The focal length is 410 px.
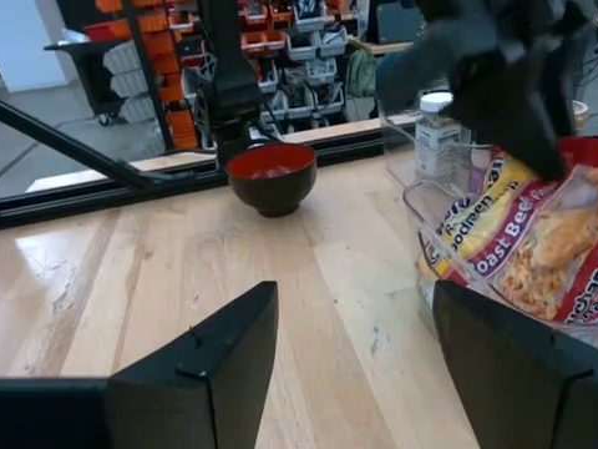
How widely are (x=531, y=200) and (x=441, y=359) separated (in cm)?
14.0

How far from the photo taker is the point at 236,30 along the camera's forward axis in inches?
20.12

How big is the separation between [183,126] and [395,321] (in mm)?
2531

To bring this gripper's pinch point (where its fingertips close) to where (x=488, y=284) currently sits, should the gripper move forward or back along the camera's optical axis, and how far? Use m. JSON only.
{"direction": "forward", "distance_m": 0.114}

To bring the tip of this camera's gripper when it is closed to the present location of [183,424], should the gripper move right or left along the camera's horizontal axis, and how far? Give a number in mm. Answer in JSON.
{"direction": "left", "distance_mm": 30}

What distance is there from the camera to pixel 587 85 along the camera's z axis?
278.4 centimetres

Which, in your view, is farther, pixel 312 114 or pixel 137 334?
pixel 312 114

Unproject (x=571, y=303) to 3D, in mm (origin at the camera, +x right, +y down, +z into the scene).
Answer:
(144, 42, 205)

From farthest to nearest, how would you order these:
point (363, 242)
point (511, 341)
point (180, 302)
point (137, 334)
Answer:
point (363, 242) → point (180, 302) → point (137, 334) → point (511, 341)

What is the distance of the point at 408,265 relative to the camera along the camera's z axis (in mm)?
398

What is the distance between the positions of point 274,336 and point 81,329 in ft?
1.147

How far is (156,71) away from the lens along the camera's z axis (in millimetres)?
2466

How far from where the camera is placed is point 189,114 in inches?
101.37

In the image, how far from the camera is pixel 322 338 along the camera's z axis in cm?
33.0

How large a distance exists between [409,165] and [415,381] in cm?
34.8

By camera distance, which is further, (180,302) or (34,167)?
(34,167)

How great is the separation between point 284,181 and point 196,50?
2.055m

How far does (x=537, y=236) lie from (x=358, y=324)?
0.171 meters

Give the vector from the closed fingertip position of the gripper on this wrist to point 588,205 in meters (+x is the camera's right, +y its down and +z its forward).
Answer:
(0.131, -0.029, 0.087)

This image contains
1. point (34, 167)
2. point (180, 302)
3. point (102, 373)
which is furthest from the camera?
point (34, 167)

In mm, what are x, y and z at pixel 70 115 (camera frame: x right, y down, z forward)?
(-2247, -1073, 4032)

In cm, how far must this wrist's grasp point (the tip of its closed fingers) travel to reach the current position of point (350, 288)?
27.6

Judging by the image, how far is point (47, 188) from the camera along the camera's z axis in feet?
2.091

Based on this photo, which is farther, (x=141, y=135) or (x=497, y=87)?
(x=141, y=135)

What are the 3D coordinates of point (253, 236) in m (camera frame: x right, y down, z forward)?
(-0.054, 0.014, 0.484)

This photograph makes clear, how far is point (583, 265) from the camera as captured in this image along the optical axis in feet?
0.651

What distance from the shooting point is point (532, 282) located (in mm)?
207
